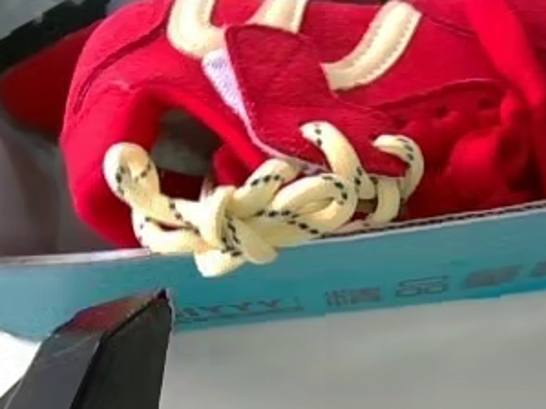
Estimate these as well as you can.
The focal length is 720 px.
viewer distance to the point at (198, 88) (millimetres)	166
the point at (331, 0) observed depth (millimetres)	177
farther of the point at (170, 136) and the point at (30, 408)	point at (170, 136)
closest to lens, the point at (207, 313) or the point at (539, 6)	point at (539, 6)
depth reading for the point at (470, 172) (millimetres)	161
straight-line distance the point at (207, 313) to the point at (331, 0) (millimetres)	87
